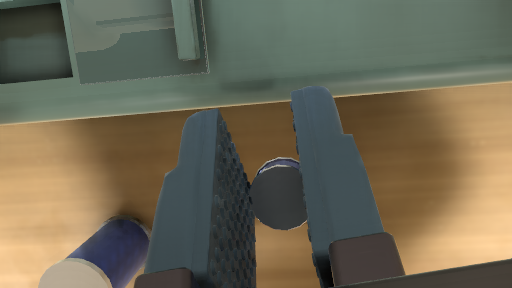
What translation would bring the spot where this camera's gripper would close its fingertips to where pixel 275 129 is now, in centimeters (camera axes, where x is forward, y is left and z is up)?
(9.1, -0.6, 0.9)

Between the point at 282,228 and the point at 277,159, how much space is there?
0.88 inches

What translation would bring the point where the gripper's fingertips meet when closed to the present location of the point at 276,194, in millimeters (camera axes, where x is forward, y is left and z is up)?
(3, -2, -14)

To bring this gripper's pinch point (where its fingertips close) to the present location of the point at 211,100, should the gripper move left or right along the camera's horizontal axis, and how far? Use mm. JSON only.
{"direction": "left", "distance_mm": 20}

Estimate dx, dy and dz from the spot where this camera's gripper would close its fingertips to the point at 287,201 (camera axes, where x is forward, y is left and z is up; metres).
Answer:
(0.003, -0.005, -0.016)

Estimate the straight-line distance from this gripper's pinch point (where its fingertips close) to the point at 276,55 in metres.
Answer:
0.034

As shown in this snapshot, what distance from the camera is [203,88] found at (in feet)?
0.500

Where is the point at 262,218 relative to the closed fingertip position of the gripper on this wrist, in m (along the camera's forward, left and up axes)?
(0.005, 0.002, -0.022)

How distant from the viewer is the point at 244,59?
148 millimetres

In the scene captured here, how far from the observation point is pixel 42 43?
16.9cm

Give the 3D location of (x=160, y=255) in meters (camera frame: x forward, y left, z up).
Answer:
(0.087, 0.019, -0.022)

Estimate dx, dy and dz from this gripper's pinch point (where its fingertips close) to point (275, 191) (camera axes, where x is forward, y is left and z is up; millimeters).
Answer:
(3, -2, -13)

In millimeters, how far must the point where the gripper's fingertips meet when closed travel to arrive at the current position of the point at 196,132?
27

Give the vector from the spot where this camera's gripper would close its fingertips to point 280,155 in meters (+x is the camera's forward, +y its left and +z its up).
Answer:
(0.093, -0.008, -0.005)

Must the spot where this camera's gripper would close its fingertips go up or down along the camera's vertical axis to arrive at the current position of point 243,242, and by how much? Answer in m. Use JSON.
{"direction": "down", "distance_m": 0.024}

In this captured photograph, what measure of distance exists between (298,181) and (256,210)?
0.053 feet

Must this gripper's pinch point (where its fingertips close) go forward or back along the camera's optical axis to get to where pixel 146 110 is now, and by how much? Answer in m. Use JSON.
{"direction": "forward", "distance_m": 0.030}

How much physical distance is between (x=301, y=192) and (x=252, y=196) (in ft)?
0.049

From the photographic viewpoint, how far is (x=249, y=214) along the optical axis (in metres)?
0.127

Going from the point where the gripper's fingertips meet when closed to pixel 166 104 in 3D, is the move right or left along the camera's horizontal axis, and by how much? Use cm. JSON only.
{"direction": "left", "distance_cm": 3.6}
